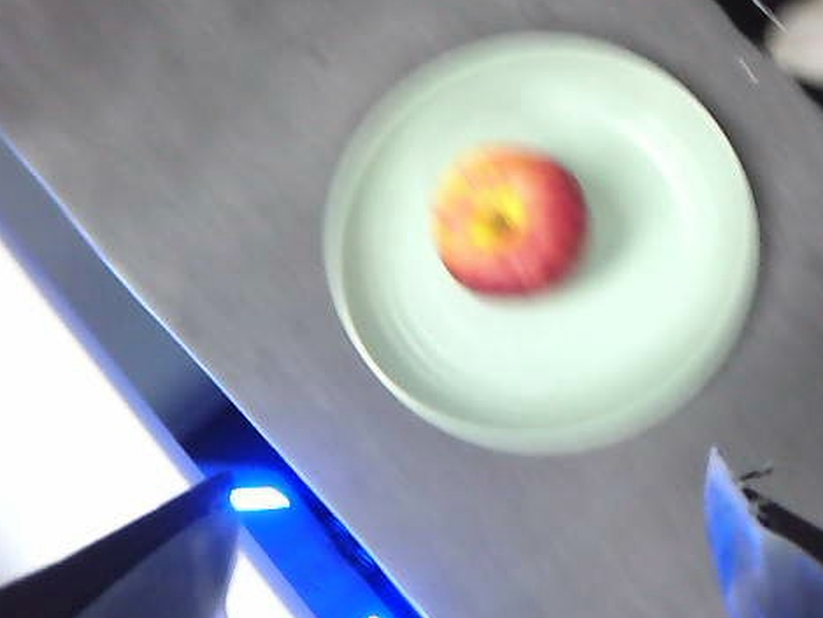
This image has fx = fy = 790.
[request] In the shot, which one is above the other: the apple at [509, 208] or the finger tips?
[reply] The apple at [509, 208]
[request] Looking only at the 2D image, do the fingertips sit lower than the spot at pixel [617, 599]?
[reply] No
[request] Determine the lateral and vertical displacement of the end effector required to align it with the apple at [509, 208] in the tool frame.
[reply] 0.013 meters right and 0.005 meters up
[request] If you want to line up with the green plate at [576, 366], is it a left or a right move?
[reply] Right
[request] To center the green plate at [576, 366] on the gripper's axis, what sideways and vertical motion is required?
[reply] 0.048 meters right and 0.078 meters down
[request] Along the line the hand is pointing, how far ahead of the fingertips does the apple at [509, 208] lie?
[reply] Approximately 0.212 meters
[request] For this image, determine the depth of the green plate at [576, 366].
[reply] Approximately 0.384 meters
